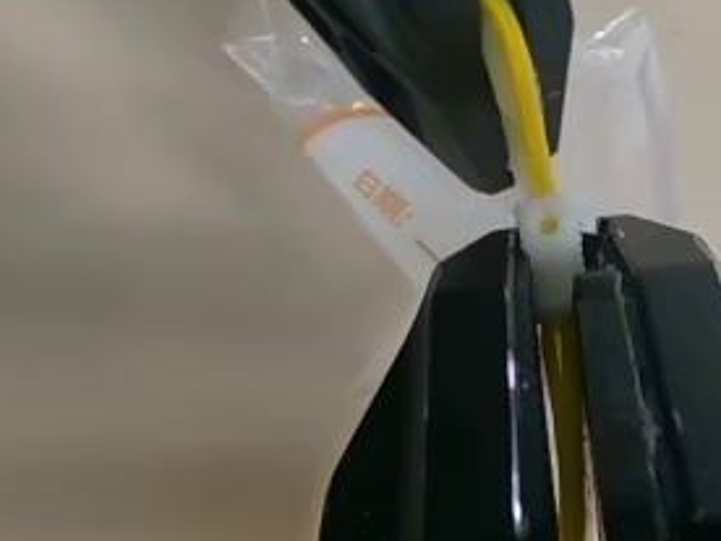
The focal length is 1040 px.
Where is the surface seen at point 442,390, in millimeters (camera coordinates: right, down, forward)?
(6, 8, 71)

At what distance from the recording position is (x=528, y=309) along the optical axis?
79 mm

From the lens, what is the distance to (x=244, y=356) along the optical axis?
0.599 ft

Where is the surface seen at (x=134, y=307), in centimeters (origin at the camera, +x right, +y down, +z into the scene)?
(-3.6, 0.6, 17.2)

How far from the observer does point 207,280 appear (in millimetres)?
180

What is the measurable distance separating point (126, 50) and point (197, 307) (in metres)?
0.04

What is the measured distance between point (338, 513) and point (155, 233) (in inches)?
4.51

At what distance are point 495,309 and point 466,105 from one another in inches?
1.34

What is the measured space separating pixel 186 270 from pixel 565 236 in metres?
0.10

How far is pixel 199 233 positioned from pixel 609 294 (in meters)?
0.12

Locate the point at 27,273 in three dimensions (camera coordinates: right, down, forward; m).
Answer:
(-0.050, 0.000, 0.161)

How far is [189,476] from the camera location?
173mm

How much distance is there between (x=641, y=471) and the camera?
0.212ft

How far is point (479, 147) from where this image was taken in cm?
11.0

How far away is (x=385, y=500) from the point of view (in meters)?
0.07

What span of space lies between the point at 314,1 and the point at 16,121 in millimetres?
80

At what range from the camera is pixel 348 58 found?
0.343 feet

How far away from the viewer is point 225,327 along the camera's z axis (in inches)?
7.14
